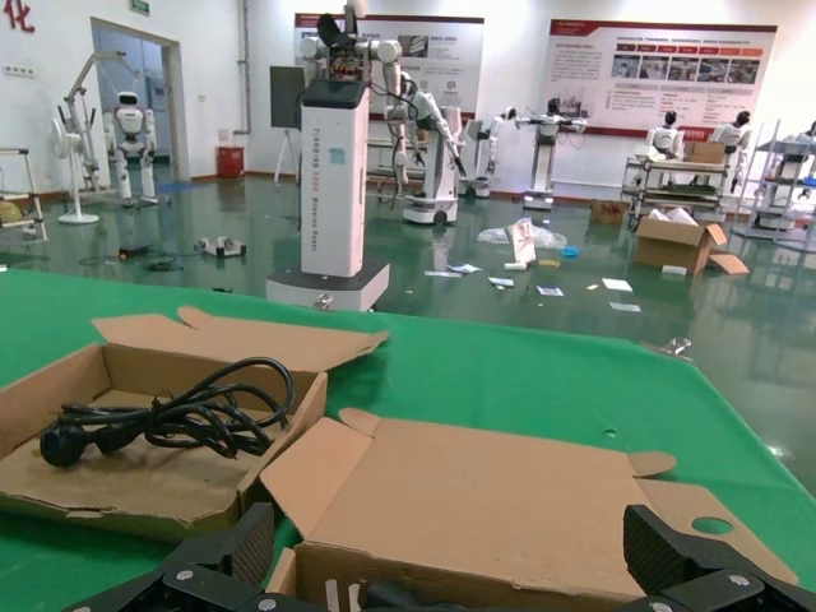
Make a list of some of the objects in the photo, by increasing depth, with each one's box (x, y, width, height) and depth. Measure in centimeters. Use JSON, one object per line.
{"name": "open cardboard box", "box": [260, 409, 536, 202], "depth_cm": 34.3}
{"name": "open cardboard box", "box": [0, 307, 386, 234], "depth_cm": 39.1}
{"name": "coiled black power cable", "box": [40, 357, 256, 110], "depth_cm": 39.6}
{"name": "white mobile robot", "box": [266, 5, 136, 306], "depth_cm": 267.9}
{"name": "metal cart", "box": [0, 148, 47, 93], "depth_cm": 412.6}
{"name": "open cardboard box", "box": [634, 218, 114, 56], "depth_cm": 442.0}
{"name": "white standing fan", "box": [51, 119, 48, 105], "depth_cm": 476.4}
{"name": "clear plastic bag", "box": [477, 226, 90, 24], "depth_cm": 488.7}
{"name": "white humanoid robot", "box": [103, 92, 55, 112], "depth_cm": 514.8}
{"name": "white humanoid robot", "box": [709, 111, 42, 83], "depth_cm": 532.5}
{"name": "white humanoid robot", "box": [386, 73, 79, 151], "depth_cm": 536.7}
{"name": "white humanoid robot", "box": [635, 111, 48, 75], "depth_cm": 552.5}
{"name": "metal cart", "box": [621, 157, 107, 65], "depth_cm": 553.2}
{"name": "red and white poster", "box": [544, 19, 232, 121], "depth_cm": 611.1}
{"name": "red and white poster", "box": [293, 13, 191, 104], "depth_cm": 641.3}
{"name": "white humanoid robot", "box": [516, 98, 70, 112], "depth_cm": 643.3}
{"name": "red box", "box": [217, 147, 28, 31], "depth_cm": 669.2}
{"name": "white mobile robot", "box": [463, 107, 55, 92], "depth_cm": 670.3}

